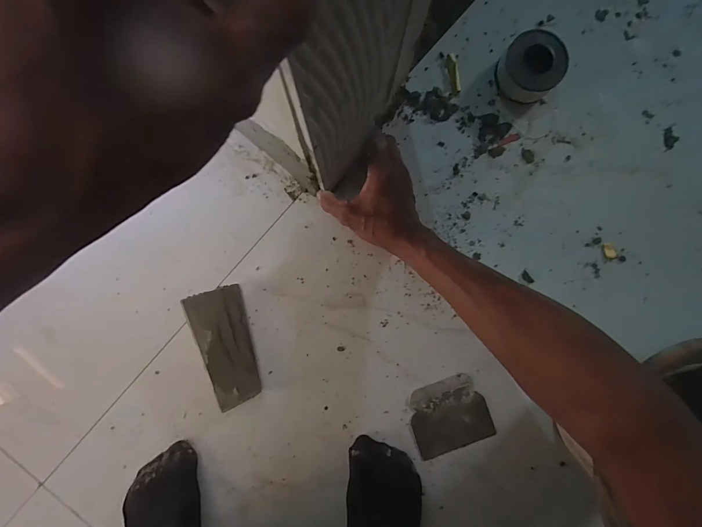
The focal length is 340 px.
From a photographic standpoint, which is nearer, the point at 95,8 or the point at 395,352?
the point at 95,8

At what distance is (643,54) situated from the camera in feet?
1.657

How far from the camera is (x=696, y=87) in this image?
0.499 meters

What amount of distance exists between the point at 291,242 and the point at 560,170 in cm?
40.2

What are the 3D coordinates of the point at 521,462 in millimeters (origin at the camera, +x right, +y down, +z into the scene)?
(248, 288, 491)

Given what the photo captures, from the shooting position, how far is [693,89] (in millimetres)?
500

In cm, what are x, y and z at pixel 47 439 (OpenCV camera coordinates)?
(-42.8, 24.7, 47.7)

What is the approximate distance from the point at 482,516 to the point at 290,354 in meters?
0.359

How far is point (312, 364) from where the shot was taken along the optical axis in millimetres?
483

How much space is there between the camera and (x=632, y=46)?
1.660ft

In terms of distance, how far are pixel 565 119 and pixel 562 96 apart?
0.035 m

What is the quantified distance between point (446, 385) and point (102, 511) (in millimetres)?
505

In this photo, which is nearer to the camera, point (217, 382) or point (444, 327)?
point (217, 382)

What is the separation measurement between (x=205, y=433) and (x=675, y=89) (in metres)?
0.844

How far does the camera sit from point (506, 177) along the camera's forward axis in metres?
0.493

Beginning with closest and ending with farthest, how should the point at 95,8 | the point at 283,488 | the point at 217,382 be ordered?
1. the point at 95,8
2. the point at 217,382
3. the point at 283,488

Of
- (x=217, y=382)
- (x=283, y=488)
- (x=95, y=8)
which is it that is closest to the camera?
(x=95, y=8)

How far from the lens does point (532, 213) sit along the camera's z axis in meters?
0.487

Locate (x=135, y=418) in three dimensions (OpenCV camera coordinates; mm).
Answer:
(-303, 218, 477)

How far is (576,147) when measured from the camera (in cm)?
49.7

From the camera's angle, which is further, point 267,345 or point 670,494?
point 267,345

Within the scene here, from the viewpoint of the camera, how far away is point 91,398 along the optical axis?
0.481 metres

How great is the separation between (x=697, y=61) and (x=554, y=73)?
23.7 cm
